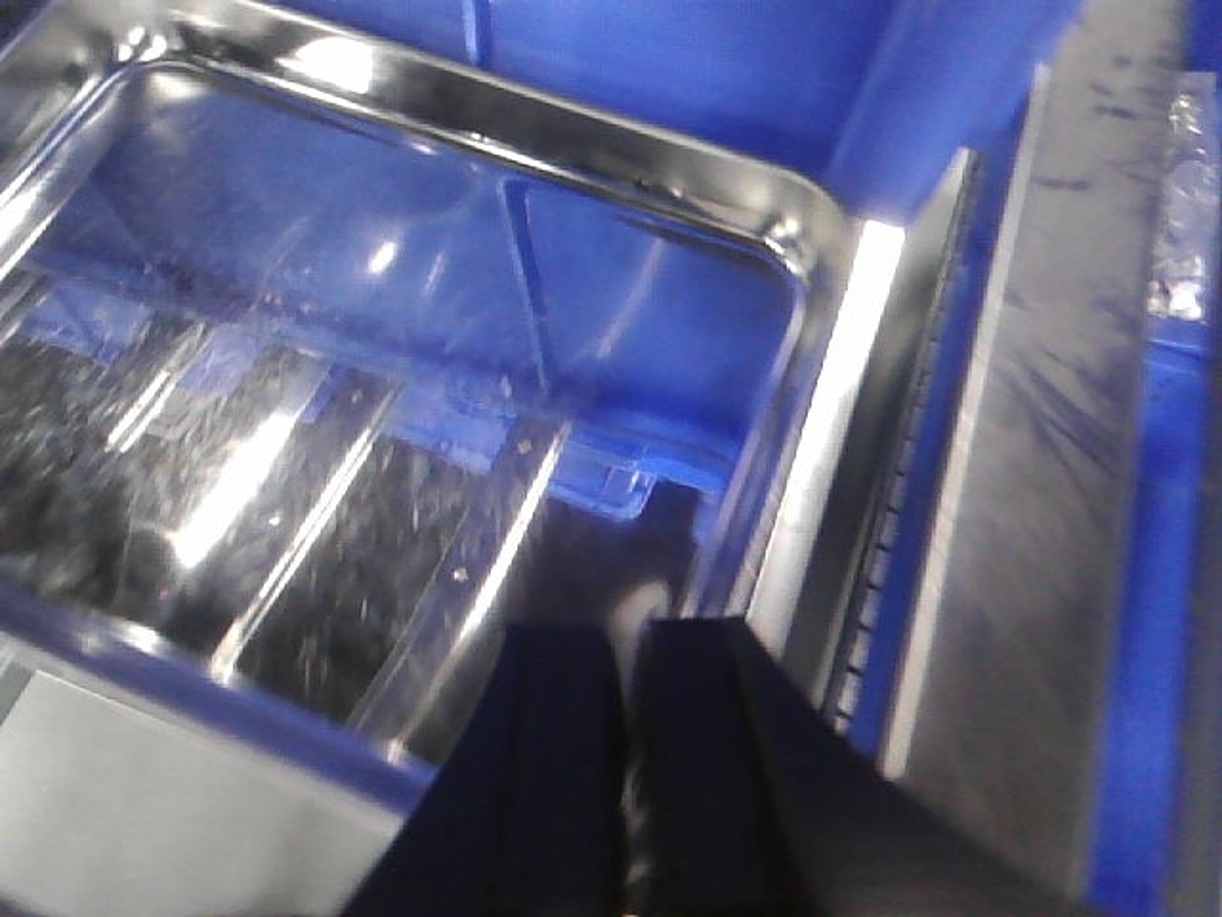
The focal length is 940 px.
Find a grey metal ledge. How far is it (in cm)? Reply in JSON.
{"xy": [1012, 497], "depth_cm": 22.1}
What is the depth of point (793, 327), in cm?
27.3
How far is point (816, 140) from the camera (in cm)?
26.6
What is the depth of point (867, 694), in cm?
21.7
